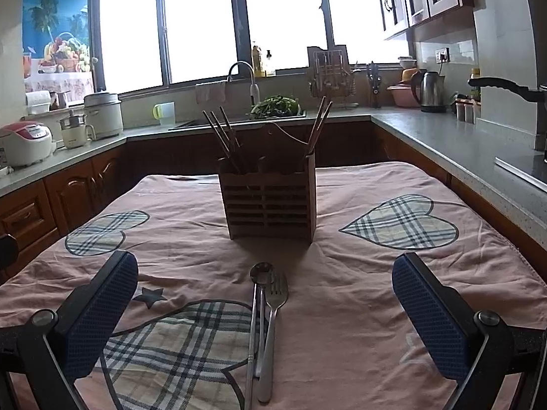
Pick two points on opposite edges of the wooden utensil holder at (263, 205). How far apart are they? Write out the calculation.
Actual span ≈ 15.0 cm
Edge pixels: (223, 202), (315, 197)
Span in the image = √((315 - 223)² + (202 - 197)²) = 92 px
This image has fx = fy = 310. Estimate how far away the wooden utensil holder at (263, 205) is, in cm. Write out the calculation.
Depth = focal length · actual span / span in the image = 310 · 15.0 / 92 = 50.5 cm
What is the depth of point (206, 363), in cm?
25.2
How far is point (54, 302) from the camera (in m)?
0.33
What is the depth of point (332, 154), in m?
1.61
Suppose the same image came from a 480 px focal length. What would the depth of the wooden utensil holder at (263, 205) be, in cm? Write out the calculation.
Depth = focal length · actual span / span in the image = 480 · 15.0 / 92 = 78.3 cm
